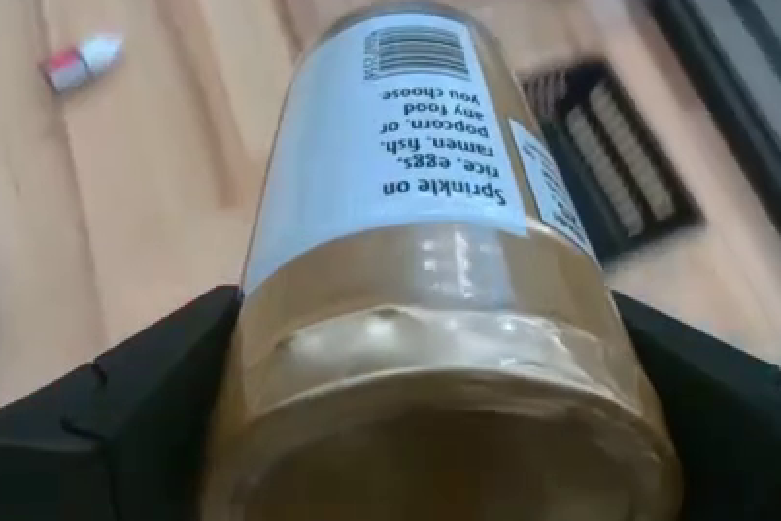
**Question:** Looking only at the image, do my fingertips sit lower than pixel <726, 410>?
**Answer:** no

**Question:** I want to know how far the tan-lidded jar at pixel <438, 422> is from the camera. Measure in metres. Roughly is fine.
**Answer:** ~0.07 metres

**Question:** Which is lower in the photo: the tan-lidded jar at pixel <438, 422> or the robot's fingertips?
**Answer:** the tan-lidded jar at pixel <438, 422>

